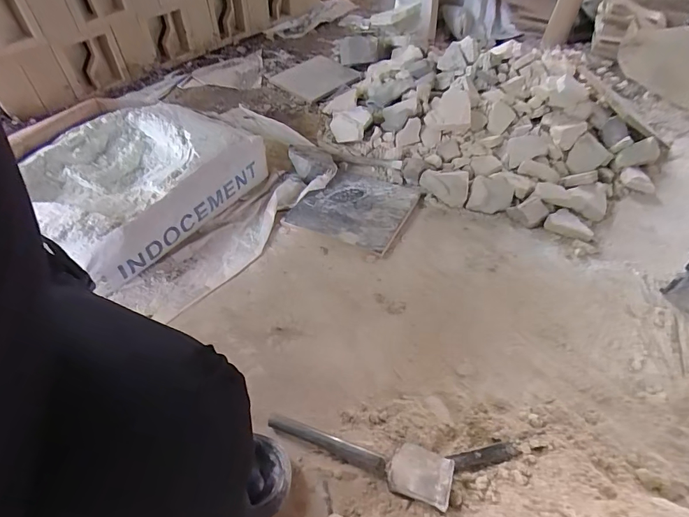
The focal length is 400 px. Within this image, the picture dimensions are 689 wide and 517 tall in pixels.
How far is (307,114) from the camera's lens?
4.017 ft

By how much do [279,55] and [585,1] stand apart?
1462 millimetres

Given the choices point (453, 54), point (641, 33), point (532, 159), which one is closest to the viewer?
point (532, 159)

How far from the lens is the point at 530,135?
108.7 centimetres

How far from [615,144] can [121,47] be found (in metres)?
1.49

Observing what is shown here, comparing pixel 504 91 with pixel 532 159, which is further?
pixel 504 91

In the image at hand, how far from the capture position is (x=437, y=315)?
2.427 ft

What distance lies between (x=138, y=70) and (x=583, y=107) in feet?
4.54

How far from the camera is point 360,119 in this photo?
1058 millimetres

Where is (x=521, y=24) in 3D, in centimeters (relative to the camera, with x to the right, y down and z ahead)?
(75.2, -99.5, 168.8)

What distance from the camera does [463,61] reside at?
1.24 meters

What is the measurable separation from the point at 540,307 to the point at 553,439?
259mm

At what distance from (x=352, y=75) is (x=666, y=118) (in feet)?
3.34

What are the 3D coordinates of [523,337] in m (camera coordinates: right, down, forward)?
(0.315, 0.140, 0.703)

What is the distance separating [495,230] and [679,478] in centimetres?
51.4

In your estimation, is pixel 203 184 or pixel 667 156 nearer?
pixel 203 184

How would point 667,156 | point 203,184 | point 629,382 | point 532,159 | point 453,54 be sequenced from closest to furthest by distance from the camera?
point 629,382
point 203,184
point 532,159
point 667,156
point 453,54

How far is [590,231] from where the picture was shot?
889 millimetres

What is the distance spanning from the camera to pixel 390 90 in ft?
3.97

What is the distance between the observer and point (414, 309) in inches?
29.44

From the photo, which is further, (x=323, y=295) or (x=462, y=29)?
(x=462, y=29)

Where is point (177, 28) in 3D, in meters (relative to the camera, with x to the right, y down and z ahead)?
(-0.573, -0.792, 1.368)

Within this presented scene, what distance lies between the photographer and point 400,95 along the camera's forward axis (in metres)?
1.20
